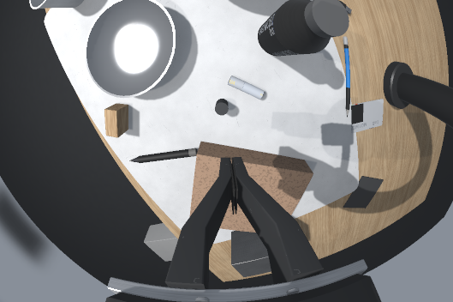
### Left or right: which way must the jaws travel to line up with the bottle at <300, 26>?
Right

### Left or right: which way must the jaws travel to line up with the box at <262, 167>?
Right

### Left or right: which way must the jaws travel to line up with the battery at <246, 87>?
Right

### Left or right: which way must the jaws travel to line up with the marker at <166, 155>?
Left

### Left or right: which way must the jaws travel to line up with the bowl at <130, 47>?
Left

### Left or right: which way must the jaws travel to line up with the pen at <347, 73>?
Right

